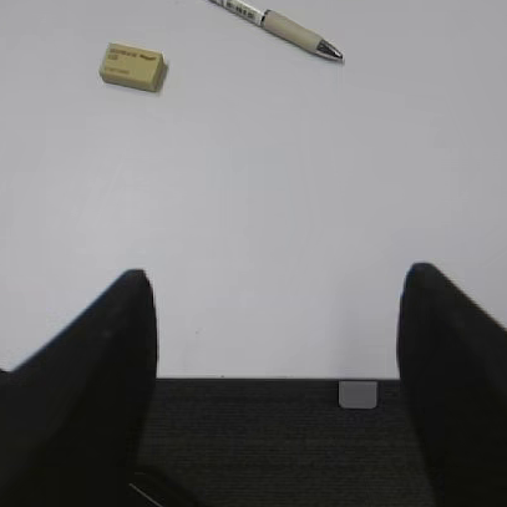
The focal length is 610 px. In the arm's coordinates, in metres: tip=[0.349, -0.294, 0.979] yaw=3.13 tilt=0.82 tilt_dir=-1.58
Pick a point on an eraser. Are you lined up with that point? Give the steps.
Eraser: at (131, 67)
Where the gripper would land if lowered straight down: (278, 388)
Offset right in the picture ≈ -0.083 m
Offset up in the picture ≈ 0.177 m
Picture right, in the arm's axes = (cos(yaw), sin(yaw)) = (cos(3.13), sin(3.13)) = (-1.000, 0.012)
Picture up, in the arm's axes = (-sin(yaw), cos(yaw)) = (-0.012, -1.000)
Move = offset right × picture right + offset up × picture up = -0.083 × (-1.000, 0.012) + 0.177 × (-0.012, -1.000) = (0.081, -0.178) m
New position = tip + move = (0.349, -0.294) + (0.081, -0.178) = (0.430, -0.472) m
Length of the move = √(0.081² + (-0.178)²) = 0.196 m
Lined up (within 0.02 m)? 0.196 ≥ 0.02, so no
